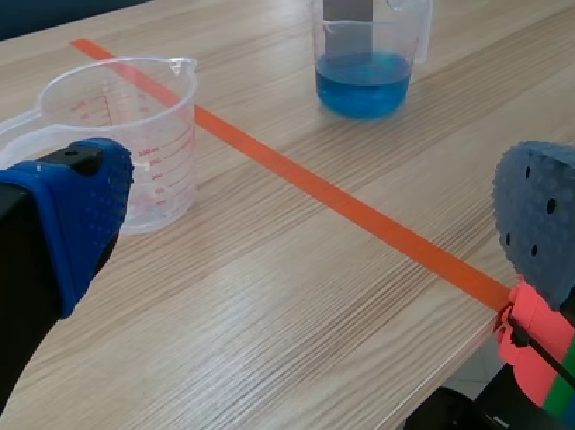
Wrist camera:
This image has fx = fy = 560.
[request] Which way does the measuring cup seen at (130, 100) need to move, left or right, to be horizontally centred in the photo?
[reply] right
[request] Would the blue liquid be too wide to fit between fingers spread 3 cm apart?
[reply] yep
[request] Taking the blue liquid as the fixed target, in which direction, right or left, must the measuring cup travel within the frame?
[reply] right
